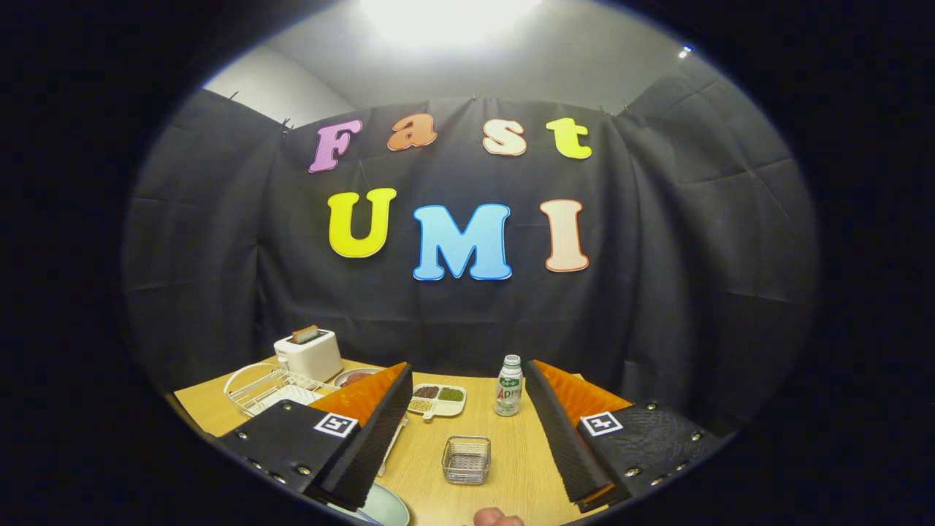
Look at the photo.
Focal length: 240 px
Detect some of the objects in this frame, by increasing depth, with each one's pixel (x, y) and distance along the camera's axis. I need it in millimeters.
1. white aluminum bottle: [509, 387], 479 mm
2. white divided tray: [434, 407], 521 mm
3. white toaster: [318, 359], 554 mm
4. purple letter: [335, 138], 811 mm
5. yellow letter: [566, 130], 822 mm
6. yellow letter: [340, 238], 830 mm
7. yellow letter: [503, 137], 831 mm
8. blue letter: [483, 236], 831 mm

